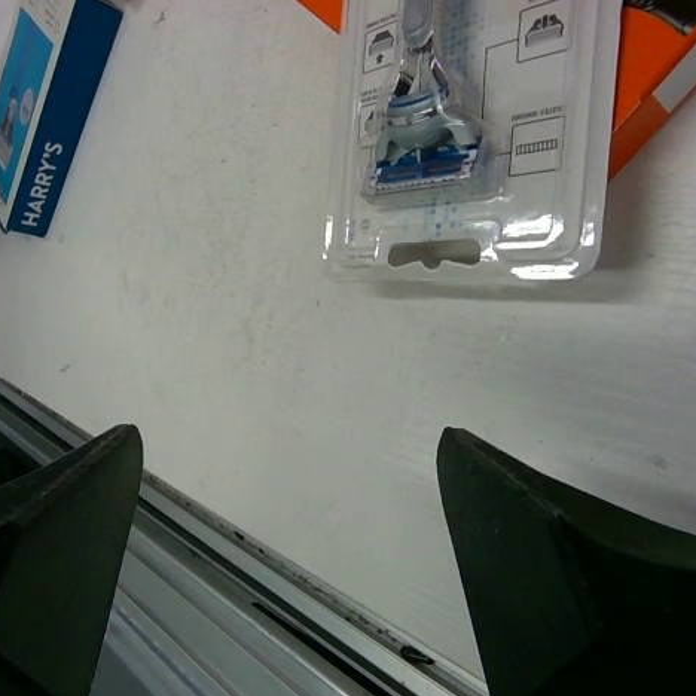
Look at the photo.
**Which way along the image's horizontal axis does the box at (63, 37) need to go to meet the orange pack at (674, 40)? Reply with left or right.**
right

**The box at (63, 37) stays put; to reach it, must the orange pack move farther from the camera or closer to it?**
farther

